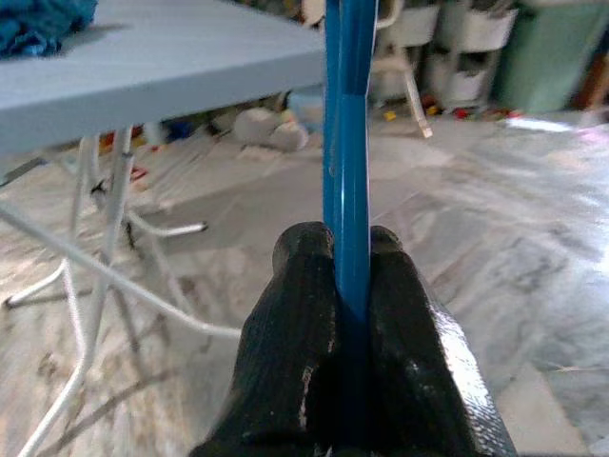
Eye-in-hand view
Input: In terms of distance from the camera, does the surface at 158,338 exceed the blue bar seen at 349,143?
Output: Yes
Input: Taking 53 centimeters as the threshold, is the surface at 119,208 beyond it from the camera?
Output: Yes
